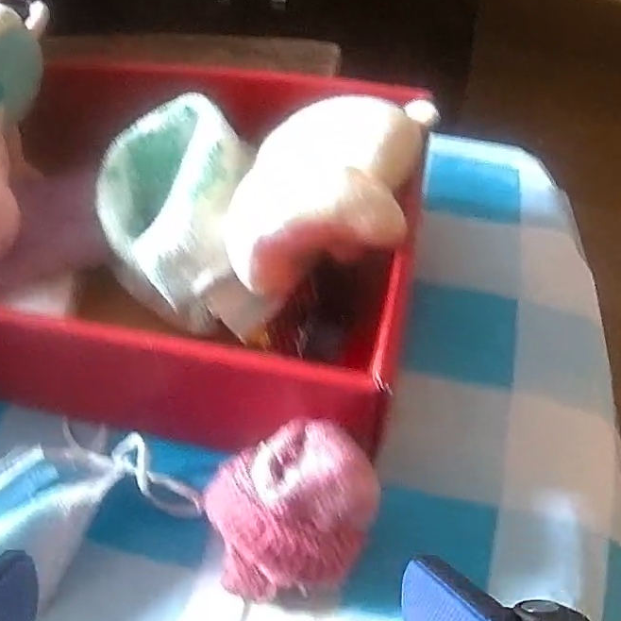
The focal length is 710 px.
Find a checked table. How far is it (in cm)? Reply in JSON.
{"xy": [495, 351], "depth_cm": 30.4}
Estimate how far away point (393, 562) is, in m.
0.257
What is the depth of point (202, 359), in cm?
23.6
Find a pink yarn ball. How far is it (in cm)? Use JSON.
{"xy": [293, 507], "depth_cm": 22.6}
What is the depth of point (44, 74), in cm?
35.9
